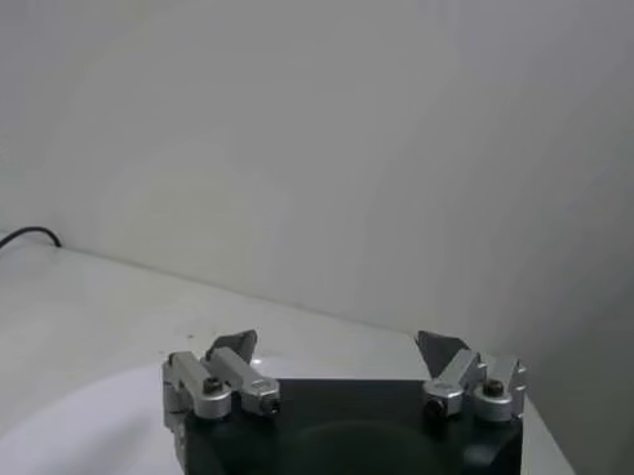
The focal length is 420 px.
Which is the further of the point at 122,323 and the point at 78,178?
the point at 78,178

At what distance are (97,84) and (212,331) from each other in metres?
0.38

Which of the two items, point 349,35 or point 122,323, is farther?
point 349,35

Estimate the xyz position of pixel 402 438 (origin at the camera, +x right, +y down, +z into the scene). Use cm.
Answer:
(2.7, 6.3, 13.1)

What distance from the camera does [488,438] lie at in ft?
0.44

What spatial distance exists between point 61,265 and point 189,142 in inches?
9.17

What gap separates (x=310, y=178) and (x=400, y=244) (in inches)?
5.73

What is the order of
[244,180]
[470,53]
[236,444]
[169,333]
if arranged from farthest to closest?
[244,180]
[470,53]
[169,333]
[236,444]

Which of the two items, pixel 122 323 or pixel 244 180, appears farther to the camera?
pixel 244 180

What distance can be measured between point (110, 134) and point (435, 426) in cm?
59.1

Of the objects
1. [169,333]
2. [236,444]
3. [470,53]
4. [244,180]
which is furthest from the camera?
[244,180]

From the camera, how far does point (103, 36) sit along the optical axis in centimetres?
56.8

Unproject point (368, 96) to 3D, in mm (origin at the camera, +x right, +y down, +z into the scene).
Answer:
(64, -175, 522)

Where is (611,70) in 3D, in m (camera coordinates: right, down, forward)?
(0.335, -0.190, 0.477)

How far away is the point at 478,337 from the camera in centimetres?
55.9

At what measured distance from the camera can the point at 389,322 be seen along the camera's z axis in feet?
1.88

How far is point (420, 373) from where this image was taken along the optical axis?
1.528 feet

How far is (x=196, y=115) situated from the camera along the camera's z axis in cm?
56.4

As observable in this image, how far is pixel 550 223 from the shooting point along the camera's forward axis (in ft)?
1.70

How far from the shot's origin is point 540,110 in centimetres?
49.5

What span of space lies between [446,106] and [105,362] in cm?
45.6

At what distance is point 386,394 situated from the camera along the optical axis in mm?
159

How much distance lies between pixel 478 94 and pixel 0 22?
654mm
